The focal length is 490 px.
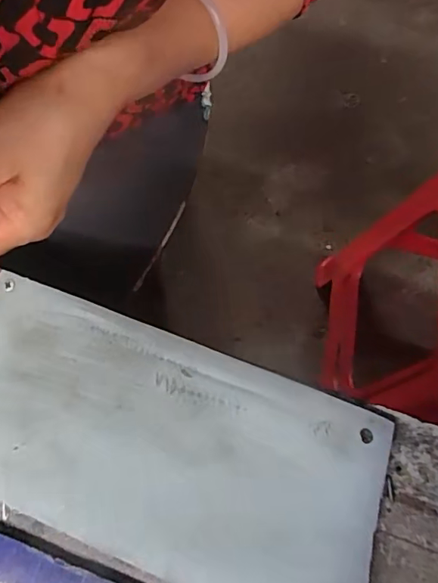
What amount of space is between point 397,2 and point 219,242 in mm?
747

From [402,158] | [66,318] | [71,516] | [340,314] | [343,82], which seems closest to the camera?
[71,516]

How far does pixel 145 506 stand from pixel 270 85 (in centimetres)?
105.6

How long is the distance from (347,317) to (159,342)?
57.2 cm

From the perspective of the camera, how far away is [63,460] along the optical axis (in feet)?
0.712

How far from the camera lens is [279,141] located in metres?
1.056

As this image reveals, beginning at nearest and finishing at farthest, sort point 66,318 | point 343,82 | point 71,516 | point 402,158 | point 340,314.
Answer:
point 71,516
point 66,318
point 340,314
point 402,158
point 343,82

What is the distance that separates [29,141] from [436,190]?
47.6 centimetres

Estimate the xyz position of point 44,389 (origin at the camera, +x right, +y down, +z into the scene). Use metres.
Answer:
(-0.082, 0.044, 0.226)

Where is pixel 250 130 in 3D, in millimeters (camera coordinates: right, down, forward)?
(62, -353, 1058)

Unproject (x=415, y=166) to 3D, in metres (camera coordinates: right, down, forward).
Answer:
(0.365, -0.241, 0.963)

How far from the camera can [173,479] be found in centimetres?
21.9

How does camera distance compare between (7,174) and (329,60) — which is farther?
(329,60)

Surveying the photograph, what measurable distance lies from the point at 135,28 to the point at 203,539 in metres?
0.236

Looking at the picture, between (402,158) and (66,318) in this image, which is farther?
(402,158)

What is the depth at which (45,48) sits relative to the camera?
204 mm

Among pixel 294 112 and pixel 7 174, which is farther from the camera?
pixel 294 112

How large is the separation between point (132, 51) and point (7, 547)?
0.773ft

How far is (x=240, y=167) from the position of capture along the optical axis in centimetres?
101.9

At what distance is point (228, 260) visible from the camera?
945mm

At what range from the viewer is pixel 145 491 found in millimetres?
216

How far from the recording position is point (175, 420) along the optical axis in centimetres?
22.7

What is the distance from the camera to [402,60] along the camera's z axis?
3.637 ft
